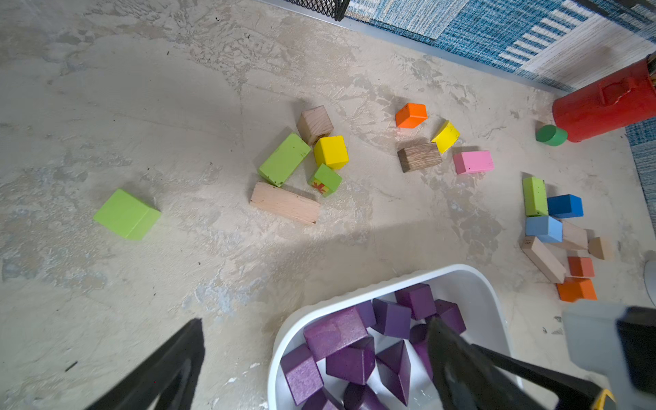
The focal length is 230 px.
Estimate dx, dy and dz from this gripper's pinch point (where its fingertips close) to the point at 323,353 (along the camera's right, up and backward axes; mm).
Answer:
(7, -93, -132)

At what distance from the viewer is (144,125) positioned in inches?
9.31

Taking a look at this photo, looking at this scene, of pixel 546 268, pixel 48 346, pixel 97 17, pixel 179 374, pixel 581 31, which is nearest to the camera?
pixel 179 374

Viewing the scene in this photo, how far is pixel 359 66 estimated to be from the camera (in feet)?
1.094

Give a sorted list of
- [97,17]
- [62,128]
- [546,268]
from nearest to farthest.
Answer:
[62,128], [97,17], [546,268]

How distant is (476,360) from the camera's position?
7.0 centimetres

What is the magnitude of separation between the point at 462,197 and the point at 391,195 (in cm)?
12.4

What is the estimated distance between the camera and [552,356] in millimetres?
337

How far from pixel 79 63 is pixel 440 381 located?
1.225 ft

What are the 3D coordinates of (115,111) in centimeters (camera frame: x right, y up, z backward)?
(-20.3, 8.3, -23.1)

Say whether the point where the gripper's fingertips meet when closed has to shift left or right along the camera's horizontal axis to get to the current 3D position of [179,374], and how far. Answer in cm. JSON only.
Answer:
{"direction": "left", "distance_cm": 4.7}

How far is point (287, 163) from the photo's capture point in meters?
0.256

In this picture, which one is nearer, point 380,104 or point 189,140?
point 189,140

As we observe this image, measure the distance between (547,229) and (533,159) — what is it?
135mm

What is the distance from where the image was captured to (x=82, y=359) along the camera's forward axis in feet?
0.618

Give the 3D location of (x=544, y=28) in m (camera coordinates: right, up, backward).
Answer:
(0.389, 0.272, -0.391)

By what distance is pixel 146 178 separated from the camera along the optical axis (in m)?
0.227

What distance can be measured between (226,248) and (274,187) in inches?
3.03

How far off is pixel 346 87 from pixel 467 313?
310mm

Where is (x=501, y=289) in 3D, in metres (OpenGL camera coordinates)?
(0.268, -0.123, -0.332)

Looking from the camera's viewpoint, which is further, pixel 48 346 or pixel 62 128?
pixel 62 128

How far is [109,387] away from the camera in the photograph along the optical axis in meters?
0.190

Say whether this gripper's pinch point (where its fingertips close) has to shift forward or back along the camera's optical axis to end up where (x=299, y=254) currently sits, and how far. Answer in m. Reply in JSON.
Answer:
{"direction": "forward", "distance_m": 0.162}

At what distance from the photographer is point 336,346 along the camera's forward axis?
0.746 ft

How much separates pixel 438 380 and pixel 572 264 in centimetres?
48.1

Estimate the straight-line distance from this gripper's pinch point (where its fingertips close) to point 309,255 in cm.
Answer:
16.5

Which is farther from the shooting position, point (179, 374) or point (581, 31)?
point (581, 31)
